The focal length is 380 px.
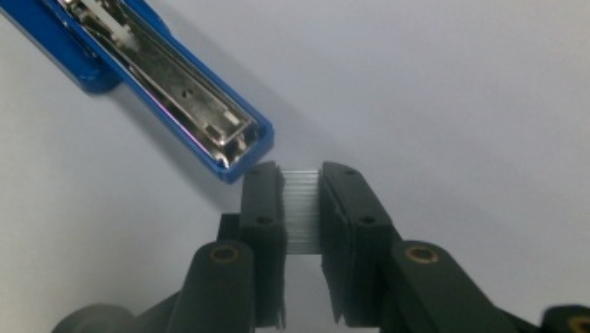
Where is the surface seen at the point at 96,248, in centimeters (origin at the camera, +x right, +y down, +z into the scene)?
(-7.9, 3.3, 14.6)

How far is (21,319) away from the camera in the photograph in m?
0.135

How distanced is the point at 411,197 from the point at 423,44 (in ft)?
0.252

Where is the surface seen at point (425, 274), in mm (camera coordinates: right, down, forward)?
(22, 18, 65)

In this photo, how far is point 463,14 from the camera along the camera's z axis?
0.192m

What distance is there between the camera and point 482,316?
57 mm

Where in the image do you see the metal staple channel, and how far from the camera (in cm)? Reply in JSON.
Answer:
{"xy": [184, 93], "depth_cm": 13.0}

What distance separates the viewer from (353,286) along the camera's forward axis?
0.249 feet

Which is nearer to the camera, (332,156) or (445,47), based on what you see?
(332,156)

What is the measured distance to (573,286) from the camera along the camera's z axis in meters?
0.148

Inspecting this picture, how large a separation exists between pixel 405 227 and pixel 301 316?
2.11 inches

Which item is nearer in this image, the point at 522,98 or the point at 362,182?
the point at 362,182

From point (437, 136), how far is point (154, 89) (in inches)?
4.63

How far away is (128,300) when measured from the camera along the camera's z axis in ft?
0.457

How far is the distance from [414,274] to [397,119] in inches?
4.52

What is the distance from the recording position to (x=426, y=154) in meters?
0.165

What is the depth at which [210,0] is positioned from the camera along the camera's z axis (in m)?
0.191

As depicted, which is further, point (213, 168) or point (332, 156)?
point (332, 156)
